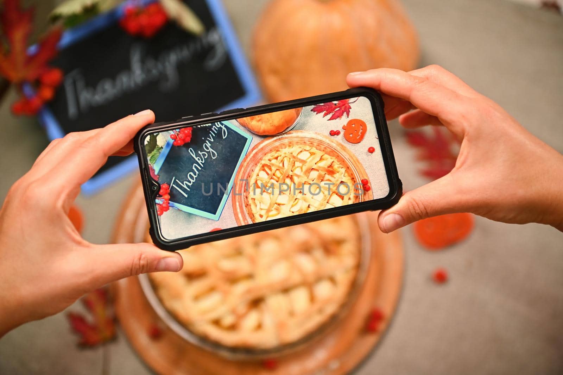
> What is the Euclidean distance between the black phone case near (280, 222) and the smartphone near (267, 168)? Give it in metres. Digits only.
0.038
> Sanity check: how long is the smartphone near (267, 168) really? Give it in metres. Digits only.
0.173
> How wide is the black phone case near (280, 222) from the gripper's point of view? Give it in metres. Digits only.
0.083
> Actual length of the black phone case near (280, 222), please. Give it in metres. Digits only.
0.171
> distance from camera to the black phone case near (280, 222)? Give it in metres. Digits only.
0.311
